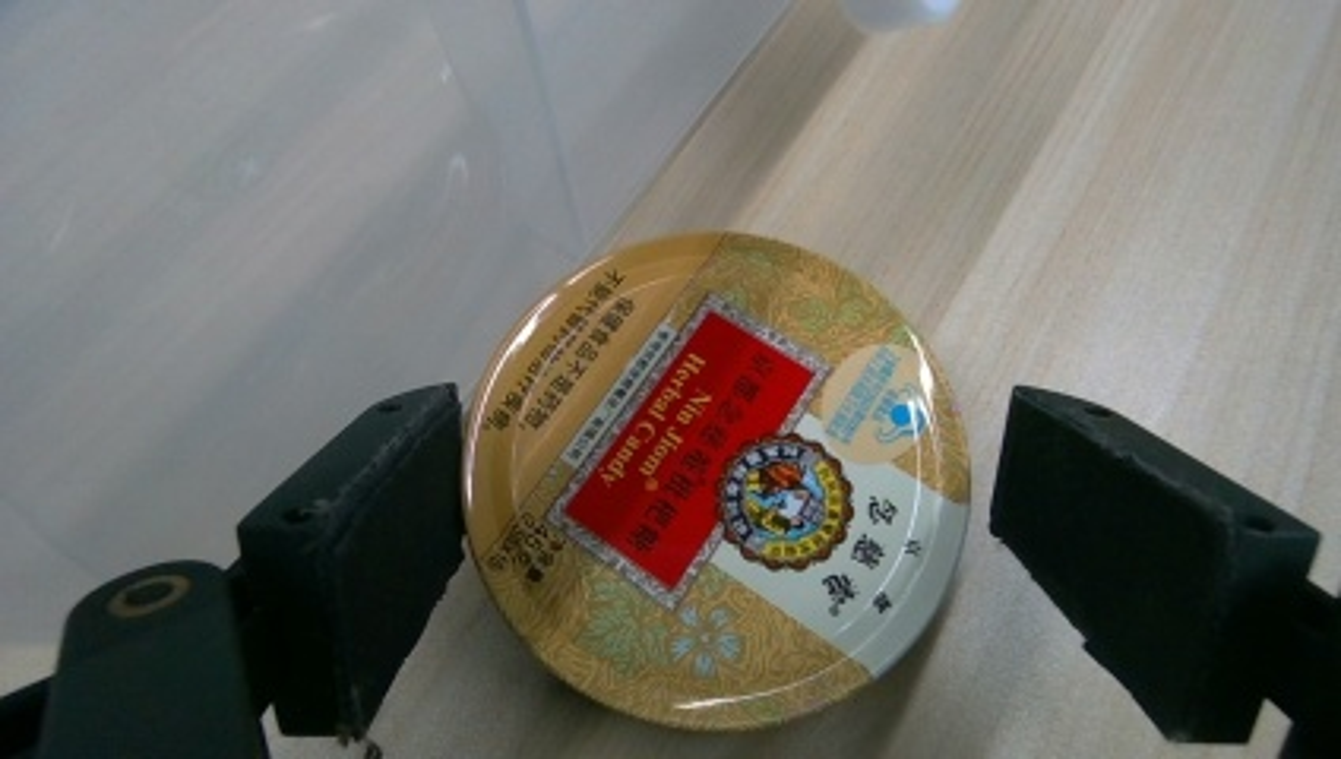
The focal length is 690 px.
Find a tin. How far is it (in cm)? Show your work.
Position in the image: (713, 482)
Edges: (466, 482), (969, 482)
Size in pixels = 969 - 466 = 503 px
Real size ≈ 6.8 cm
Depth = focal length × real size / size in pixels = 690 × 6.8 / 503 = 9.3 cm
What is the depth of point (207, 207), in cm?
14.0
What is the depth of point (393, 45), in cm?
15.3
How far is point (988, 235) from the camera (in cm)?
13.4
